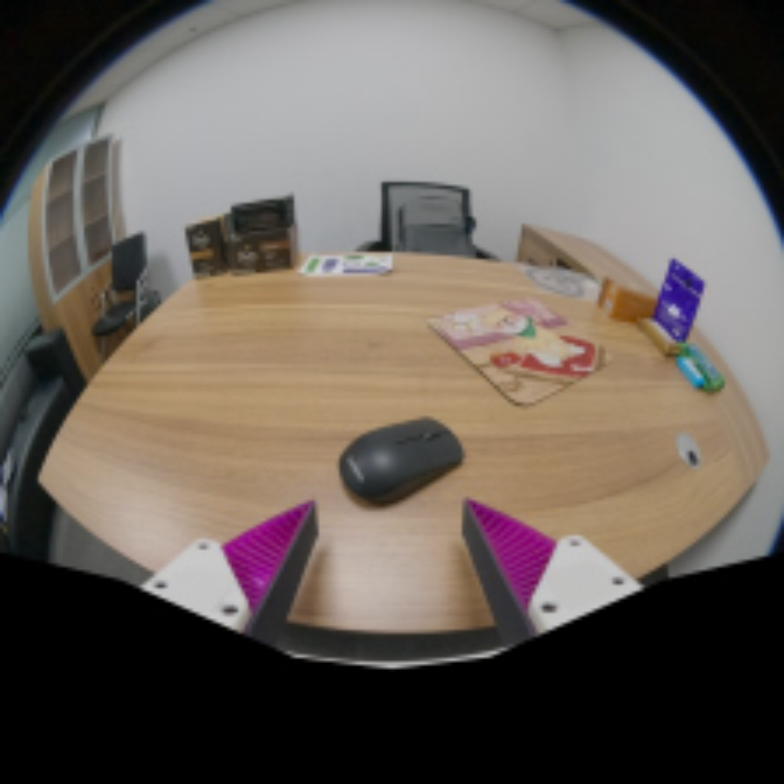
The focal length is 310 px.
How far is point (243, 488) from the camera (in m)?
0.239
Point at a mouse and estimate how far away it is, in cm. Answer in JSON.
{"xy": [386, 463], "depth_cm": 22.9}
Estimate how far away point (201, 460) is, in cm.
25.5
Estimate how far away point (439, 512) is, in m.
0.233
